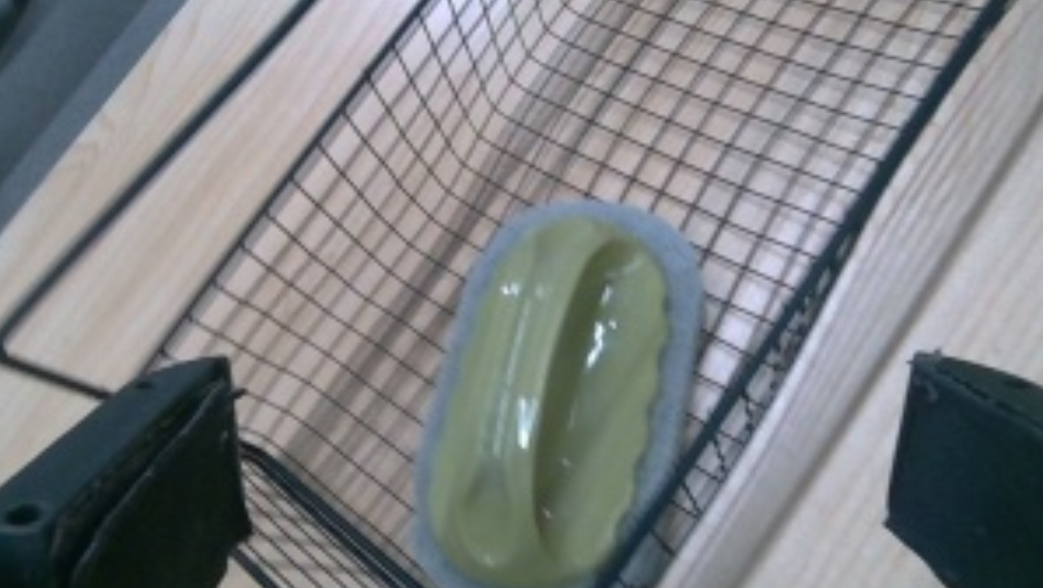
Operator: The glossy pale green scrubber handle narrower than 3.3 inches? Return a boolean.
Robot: true
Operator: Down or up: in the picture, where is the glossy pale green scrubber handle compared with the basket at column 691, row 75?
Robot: down
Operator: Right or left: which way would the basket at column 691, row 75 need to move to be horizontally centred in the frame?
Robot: left
